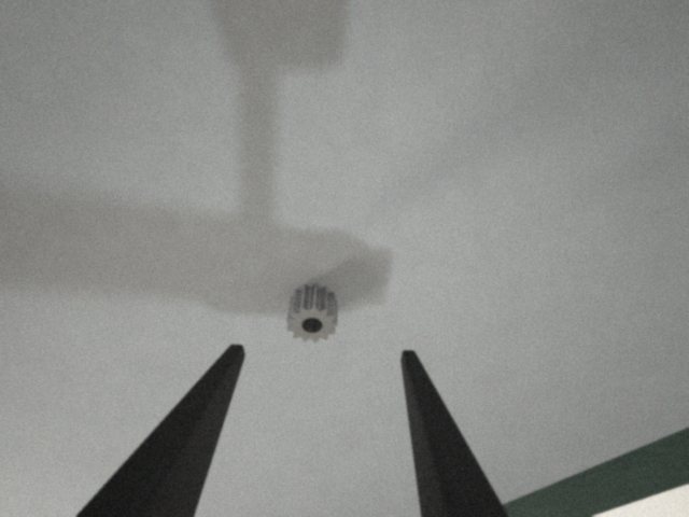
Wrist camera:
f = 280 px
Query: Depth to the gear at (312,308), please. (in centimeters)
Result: about 15.8 cm
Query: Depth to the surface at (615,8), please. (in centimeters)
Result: about 10.9 cm
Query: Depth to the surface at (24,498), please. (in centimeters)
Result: about 32.6 cm
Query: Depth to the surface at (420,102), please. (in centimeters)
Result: about 12.4 cm
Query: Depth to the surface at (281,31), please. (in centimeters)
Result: about 10.9 cm
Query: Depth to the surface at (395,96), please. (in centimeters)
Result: about 12.2 cm
